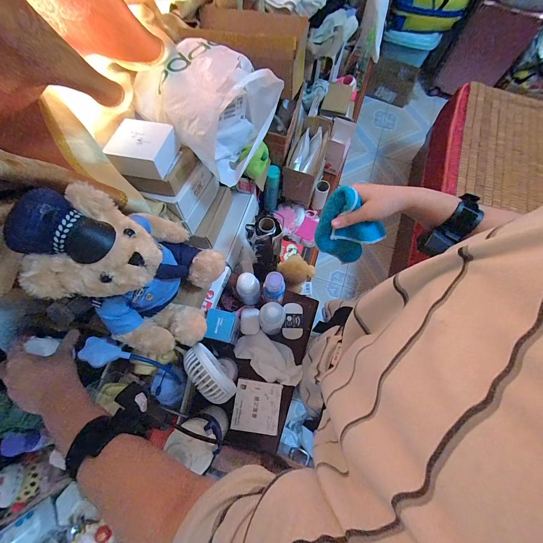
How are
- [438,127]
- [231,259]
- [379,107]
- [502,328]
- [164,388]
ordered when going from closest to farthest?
[502,328]
[164,388]
[231,259]
[438,127]
[379,107]

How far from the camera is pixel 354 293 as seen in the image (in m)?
1.439

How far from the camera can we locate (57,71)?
0.294 metres

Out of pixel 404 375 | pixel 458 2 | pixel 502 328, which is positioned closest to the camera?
pixel 502 328

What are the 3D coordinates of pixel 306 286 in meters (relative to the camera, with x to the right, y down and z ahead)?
(0.108, 0.048, 0.829)

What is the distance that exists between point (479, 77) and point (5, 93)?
7.682 feet

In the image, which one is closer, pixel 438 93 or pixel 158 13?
pixel 158 13

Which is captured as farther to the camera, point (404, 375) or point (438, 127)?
point (438, 127)

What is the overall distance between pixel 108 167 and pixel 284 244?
0.518 meters

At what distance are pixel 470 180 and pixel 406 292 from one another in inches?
41.92

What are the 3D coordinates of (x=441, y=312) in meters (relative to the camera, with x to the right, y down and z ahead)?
(0.135, 0.033, 0.213)

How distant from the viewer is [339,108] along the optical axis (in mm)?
1044

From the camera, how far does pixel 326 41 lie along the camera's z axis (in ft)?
2.952

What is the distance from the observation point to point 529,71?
158.6 cm

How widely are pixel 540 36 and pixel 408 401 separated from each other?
2.328 meters

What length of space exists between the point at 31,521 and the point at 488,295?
71.6 centimetres

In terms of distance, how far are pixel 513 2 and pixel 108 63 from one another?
1.908 metres

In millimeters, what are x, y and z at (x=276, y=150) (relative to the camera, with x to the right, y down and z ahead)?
(14, -315, 698)

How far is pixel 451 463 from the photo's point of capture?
0.129m

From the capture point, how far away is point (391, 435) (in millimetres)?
169

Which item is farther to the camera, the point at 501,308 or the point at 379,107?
the point at 379,107

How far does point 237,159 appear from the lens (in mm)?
610

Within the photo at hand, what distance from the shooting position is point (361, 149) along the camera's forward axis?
1.741 m
